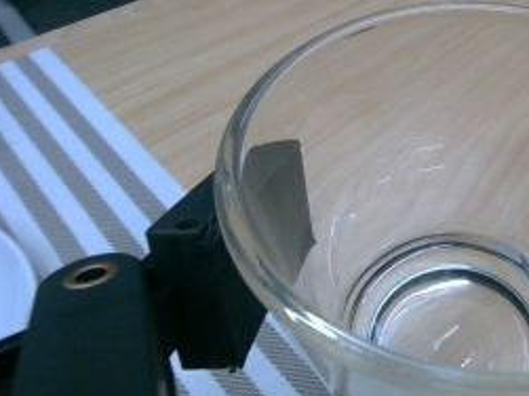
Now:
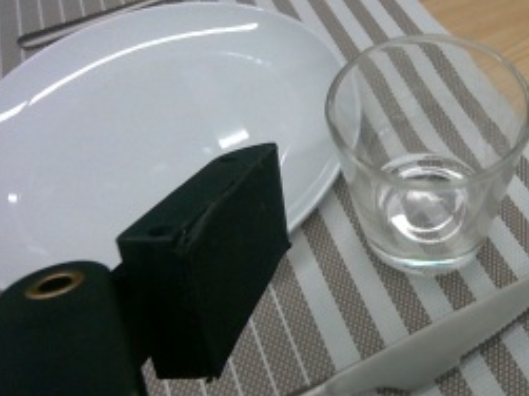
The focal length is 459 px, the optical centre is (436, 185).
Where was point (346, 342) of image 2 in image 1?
out of view
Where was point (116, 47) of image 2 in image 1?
out of view
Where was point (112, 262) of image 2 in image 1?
out of view
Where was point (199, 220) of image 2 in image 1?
on the gripper
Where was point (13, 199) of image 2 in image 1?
out of view
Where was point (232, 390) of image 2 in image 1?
out of view
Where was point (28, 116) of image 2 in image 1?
out of view
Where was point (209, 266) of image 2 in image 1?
on the gripper
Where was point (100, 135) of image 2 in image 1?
out of view
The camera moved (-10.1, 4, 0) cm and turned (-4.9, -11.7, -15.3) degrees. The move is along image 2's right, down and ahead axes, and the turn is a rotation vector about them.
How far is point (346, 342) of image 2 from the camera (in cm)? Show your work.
In image 1: out of view, so can't triangulate
Depth ≈ 20.0 cm
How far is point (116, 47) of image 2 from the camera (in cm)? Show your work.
In image 1: out of view, so can't triangulate
Depth ≈ 28.2 cm
